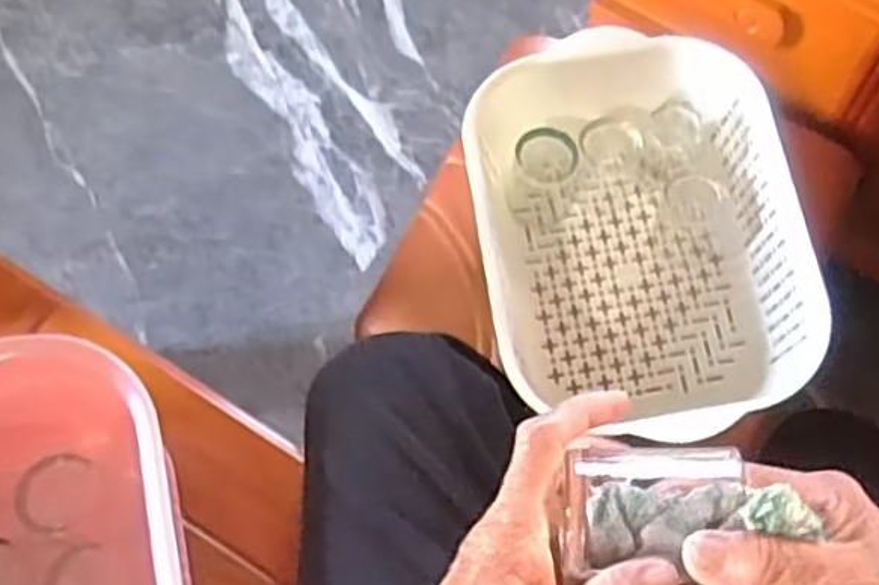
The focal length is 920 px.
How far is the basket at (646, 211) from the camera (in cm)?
66.6
